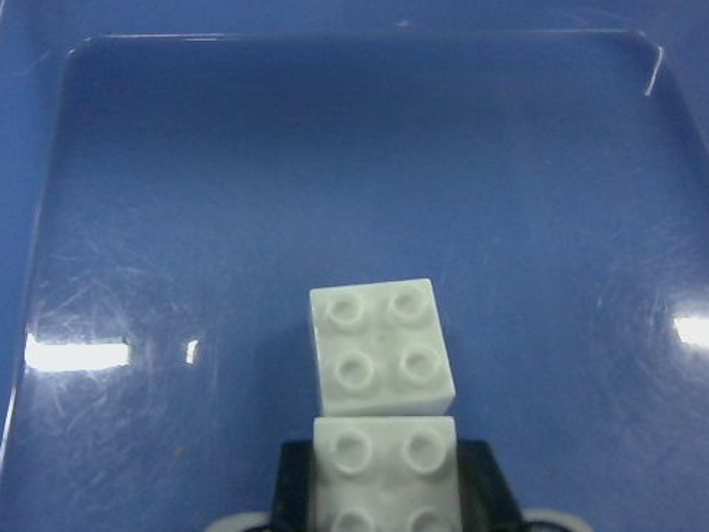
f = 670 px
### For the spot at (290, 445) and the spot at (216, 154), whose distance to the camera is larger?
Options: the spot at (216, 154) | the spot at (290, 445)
the spot at (216, 154)

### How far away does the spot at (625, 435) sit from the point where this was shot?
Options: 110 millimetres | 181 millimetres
181 millimetres

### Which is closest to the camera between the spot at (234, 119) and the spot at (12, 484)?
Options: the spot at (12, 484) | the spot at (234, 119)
the spot at (12, 484)

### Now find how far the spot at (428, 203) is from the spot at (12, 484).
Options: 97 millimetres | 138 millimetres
138 millimetres

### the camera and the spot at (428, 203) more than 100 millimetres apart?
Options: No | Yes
Yes

